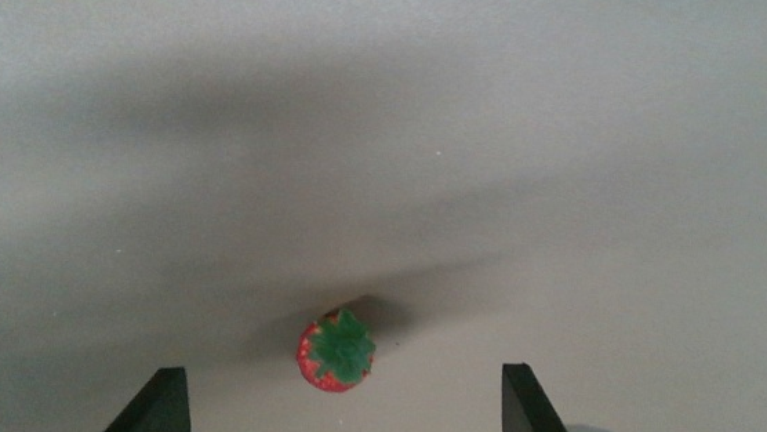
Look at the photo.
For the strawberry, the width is 3.1 cm.
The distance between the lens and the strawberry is 22.8 cm.
